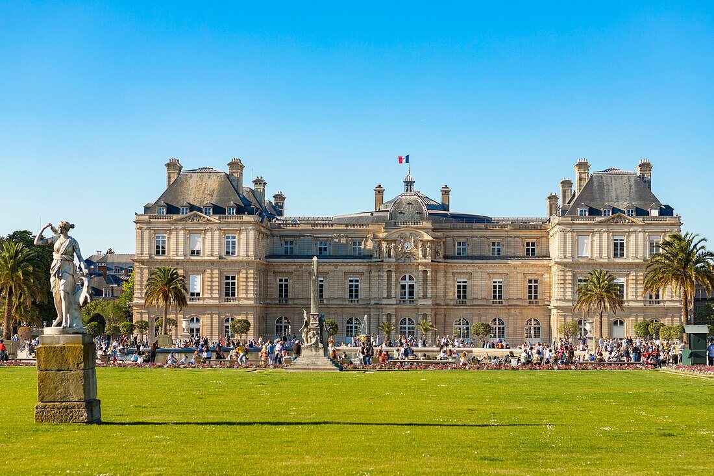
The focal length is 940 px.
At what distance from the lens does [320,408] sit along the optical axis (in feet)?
87.4

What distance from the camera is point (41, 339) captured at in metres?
20.7

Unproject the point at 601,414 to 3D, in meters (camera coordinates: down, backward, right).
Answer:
(4.86, -25.77, 6.73)

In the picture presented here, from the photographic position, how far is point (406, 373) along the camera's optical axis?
46.1 m

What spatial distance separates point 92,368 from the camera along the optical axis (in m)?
21.2

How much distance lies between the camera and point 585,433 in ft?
70.7

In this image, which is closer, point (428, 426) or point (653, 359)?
point (428, 426)

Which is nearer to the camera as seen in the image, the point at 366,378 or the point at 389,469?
the point at 389,469

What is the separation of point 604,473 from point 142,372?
1224 inches

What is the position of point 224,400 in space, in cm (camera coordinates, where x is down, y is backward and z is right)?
(498, -2858, -403)

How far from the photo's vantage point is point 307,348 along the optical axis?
1976 inches

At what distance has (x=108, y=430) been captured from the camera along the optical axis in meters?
20.5

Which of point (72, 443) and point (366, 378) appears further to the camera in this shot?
point (366, 378)

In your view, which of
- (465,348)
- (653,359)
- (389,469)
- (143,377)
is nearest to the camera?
(389,469)

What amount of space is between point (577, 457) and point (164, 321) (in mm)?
62277

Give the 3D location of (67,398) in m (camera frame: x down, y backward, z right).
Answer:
(3.58, -20.89, -6.47)

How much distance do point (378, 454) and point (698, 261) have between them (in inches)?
2286

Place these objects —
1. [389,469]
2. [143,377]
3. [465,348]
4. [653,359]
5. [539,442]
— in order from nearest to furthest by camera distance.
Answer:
[389,469]
[539,442]
[143,377]
[653,359]
[465,348]

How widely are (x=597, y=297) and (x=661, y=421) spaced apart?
177 feet

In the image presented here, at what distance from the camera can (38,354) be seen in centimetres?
2078

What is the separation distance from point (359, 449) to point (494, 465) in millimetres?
2894

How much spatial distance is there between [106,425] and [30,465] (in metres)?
5.04

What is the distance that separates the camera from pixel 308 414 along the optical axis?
24.8m
